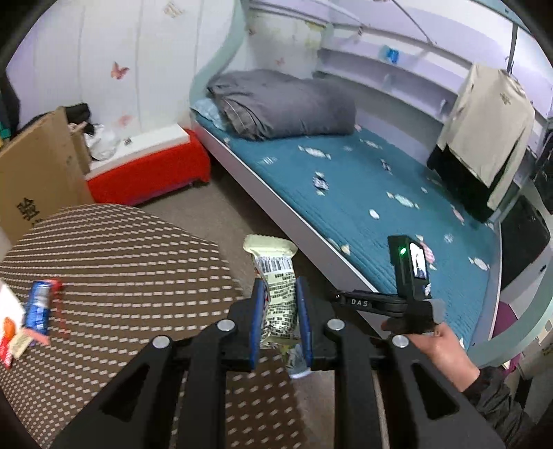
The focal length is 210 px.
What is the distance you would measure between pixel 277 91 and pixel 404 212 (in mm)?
900

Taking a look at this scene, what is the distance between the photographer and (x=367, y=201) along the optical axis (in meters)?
0.80

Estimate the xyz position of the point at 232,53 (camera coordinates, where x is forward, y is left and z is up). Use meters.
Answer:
(1.081, 0.322, 1.245)

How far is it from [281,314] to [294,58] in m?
1.97

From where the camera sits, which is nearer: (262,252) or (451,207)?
(262,252)

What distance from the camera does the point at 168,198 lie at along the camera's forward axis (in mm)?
1270

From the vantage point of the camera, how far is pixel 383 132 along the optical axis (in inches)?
55.50

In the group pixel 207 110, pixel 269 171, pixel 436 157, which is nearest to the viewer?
pixel 269 171

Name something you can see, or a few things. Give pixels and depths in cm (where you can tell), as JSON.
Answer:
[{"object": "counter", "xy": [114, 263], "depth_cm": 18.6}, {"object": "cream snack wrapper", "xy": [277, 290], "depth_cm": 11.7}, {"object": "red bench", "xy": [149, 173], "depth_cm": 104.4}, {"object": "cardboard box", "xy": [38, 173]}, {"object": "white-and-red packet", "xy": [9, 321]}, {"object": "blue wrapper", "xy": [40, 307]}]

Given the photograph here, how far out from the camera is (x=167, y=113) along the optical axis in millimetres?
1160

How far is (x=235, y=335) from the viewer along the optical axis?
0.244ft

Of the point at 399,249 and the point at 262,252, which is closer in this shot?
the point at 262,252

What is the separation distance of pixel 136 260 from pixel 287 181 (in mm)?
692

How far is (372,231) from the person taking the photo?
0.68 metres

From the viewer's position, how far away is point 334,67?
55.67 inches

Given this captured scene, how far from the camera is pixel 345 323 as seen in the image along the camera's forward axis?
0.254 feet

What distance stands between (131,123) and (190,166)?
1.840 ft

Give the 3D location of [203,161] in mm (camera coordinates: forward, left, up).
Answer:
(1247, 474, 442)
